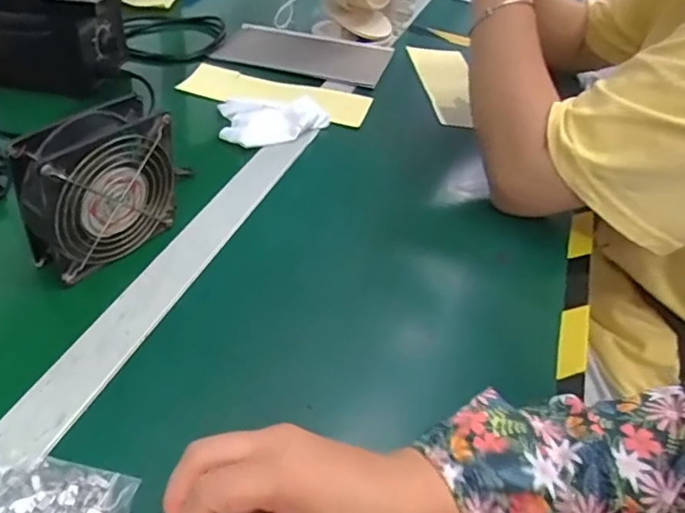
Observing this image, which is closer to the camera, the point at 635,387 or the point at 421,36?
the point at 635,387

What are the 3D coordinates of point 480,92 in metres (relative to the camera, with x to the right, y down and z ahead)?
(0.137, -0.168, 0.596)

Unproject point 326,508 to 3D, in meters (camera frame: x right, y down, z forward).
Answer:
(-0.008, 0.114, 0.257)

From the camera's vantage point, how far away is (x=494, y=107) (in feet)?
1.951

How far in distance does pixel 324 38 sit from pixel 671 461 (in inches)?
29.52

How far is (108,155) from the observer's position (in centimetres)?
40.5

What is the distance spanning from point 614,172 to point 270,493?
1.394 feet

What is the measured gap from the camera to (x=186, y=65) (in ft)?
2.581

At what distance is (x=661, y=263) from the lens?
0.627 m

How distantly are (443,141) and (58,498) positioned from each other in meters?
0.565

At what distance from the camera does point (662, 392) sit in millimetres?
357

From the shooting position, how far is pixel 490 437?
315 millimetres

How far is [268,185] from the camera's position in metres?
0.565

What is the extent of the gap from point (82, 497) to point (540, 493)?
24.5 cm

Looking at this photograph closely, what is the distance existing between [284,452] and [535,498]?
0.128m

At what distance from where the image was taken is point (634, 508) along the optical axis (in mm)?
308

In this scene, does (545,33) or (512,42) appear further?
(545,33)

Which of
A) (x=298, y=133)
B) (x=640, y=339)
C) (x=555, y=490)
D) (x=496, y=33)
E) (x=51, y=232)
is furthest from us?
(x=640, y=339)

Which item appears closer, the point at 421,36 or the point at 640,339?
the point at 640,339

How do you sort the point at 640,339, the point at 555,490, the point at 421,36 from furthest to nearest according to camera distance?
the point at 421,36 > the point at 640,339 > the point at 555,490

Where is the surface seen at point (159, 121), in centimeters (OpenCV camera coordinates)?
(-14.5, -10.6, 42.9)

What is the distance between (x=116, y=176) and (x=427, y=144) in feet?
1.315

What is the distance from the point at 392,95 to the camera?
2.498 ft
